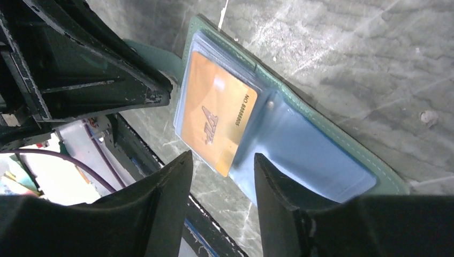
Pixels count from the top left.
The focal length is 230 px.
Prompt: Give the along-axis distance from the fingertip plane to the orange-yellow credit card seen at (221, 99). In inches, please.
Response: The orange-yellow credit card seen at (221, 99): 1.2 in.

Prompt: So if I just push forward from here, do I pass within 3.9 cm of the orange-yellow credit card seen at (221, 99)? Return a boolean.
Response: True

